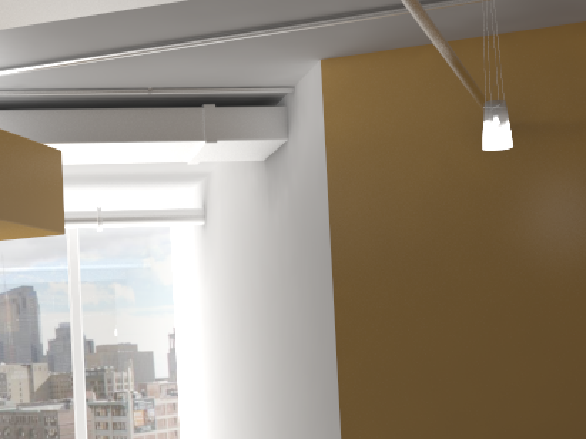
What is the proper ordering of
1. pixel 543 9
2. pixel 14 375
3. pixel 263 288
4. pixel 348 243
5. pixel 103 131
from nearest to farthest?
pixel 543 9 → pixel 348 243 → pixel 103 131 → pixel 263 288 → pixel 14 375

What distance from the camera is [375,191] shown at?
9.92 m

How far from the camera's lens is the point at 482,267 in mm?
9618

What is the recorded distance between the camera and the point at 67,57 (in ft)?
31.3

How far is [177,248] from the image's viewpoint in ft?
57.4

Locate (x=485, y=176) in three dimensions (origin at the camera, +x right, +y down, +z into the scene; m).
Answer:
(1.43, -0.31, 9.70)

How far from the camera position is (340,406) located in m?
9.79

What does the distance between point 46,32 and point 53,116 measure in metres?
1.97

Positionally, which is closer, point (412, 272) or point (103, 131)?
point (412, 272)

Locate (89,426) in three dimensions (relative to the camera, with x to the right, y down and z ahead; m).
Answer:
(-2.82, 2.87, 17.21)

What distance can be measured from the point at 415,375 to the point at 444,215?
1.23 m

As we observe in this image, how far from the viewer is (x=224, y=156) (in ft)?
38.7

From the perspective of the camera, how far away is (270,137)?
36.7 feet

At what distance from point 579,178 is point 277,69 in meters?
2.53

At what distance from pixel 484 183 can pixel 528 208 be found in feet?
1.24

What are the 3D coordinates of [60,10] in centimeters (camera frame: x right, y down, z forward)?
(-126, -113, 686)

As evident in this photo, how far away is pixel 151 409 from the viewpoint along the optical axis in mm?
17456

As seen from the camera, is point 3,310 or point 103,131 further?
point 3,310

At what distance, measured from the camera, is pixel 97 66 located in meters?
9.86

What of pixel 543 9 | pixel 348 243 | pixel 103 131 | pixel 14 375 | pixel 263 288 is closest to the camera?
pixel 543 9

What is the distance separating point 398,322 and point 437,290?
1.25 ft

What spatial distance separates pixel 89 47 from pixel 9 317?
8.60 m
